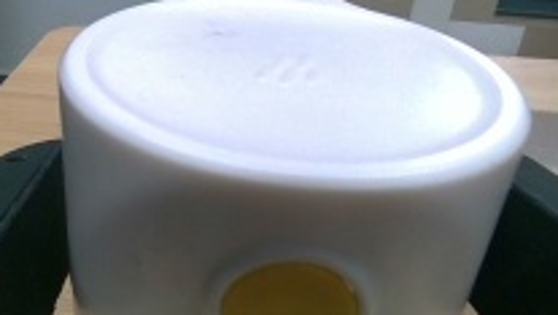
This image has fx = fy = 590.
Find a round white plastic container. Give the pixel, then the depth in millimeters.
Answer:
<287, 224>, 59 mm
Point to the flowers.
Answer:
No flowers in view, so I can't say.
